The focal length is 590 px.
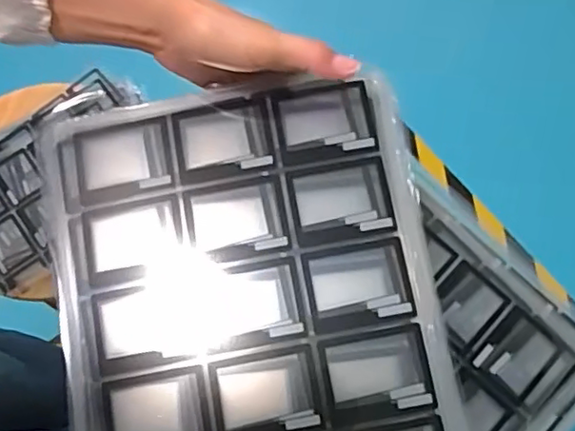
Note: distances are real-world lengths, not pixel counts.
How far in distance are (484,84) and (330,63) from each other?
6.490 ft

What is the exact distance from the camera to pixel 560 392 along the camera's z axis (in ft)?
1.411

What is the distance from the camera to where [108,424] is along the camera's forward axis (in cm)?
34.0

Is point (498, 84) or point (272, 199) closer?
point (272, 199)

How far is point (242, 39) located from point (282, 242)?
11.9cm

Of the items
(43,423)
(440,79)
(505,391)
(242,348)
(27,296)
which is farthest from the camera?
(440,79)

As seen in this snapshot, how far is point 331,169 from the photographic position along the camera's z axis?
37.0cm

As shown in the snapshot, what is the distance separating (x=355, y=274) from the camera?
0.351m

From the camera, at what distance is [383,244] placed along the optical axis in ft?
1.163

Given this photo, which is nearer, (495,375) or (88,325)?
(88,325)

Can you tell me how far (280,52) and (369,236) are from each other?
118 mm

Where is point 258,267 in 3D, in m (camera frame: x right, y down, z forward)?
(-0.017, 0.032, 0.356)

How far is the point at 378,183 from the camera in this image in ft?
1.221

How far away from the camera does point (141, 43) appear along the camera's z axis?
36.8cm

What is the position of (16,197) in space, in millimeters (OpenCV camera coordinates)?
(-324, -20, 727)

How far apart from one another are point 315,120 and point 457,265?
0.568ft

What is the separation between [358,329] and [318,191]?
88mm

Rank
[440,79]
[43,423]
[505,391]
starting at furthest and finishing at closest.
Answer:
[440,79], [43,423], [505,391]

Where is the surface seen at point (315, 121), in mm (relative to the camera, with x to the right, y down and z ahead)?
(18, -59, 379)

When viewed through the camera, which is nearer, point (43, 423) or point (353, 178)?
point (353, 178)

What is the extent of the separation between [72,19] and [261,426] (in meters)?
0.257

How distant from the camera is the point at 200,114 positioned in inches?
15.20

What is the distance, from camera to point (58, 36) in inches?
14.23
